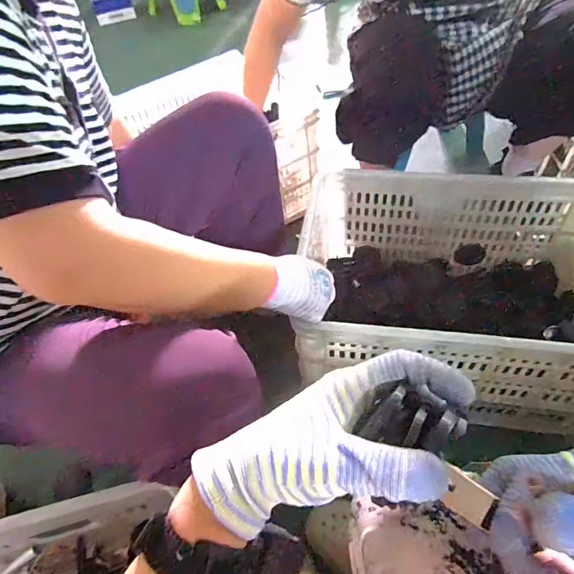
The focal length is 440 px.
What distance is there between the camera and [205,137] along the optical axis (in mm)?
723

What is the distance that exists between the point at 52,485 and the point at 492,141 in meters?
1.317

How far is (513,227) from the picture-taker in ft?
2.840

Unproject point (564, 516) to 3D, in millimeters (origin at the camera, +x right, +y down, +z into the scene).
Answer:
(123, 102, 186)

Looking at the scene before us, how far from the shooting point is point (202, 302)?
514 mm

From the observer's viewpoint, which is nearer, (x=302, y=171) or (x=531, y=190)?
(x=531, y=190)

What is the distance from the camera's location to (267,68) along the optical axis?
1.035m

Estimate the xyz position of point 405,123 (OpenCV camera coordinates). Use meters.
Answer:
(0.273, -0.373, 1.005)

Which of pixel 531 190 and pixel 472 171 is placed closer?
pixel 531 190

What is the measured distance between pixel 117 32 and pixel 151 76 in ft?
0.786

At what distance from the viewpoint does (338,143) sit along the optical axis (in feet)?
3.406

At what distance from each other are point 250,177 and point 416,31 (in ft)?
1.594

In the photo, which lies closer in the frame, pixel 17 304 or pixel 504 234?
pixel 17 304

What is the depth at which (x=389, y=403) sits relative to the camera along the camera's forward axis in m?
0.241

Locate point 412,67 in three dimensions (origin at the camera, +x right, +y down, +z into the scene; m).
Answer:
(0.271, -0.466, 0.942)

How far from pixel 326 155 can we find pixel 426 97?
0.829 feet

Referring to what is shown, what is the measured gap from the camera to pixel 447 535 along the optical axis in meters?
0.262

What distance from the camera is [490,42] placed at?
2.905 feet

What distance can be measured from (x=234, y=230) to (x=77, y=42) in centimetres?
35.4

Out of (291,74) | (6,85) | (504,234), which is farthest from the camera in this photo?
(291,74)

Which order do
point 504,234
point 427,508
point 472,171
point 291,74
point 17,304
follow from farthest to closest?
point 291,74 → point 472,171 → point 504,234 → point 17,304 → point 427,508

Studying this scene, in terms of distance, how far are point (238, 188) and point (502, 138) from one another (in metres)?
0.860

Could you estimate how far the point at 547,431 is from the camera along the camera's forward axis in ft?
2.319
